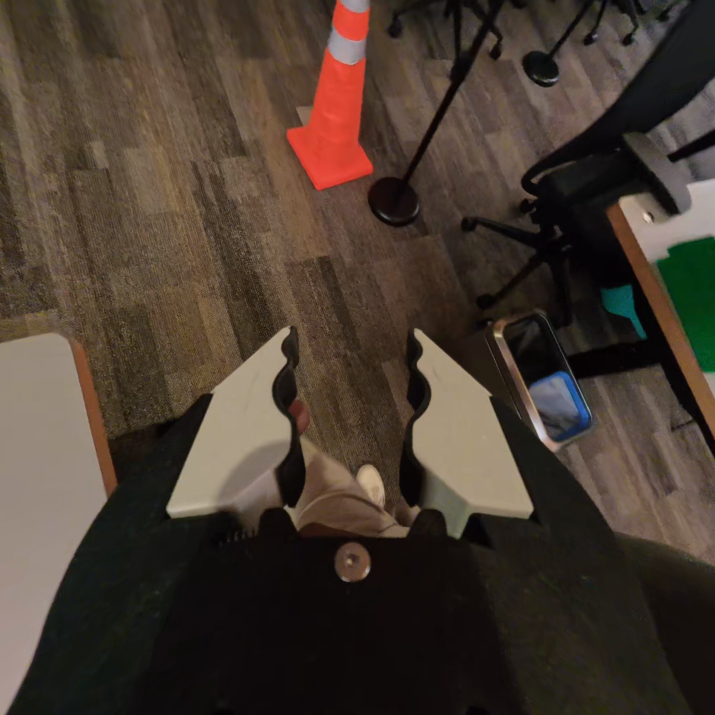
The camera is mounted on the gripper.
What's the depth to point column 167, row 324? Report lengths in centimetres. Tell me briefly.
Point column 167, row 324 has a depth from the camera of 105.5 centimetres.
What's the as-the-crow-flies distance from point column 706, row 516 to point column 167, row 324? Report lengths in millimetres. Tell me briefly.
From point column 706, row 516 to point column 167, row 324 it is 2523 millimetres.
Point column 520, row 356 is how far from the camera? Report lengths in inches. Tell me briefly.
Seen from the camera, point column 520, row 356 lies at a depth of 39.2 inches.
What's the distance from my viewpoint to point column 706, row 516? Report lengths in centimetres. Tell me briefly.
The z-distance from the camera to point column 706, row 516 is 143.2 centimetres.
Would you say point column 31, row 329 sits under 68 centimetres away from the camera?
No
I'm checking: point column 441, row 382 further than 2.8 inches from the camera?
Yes
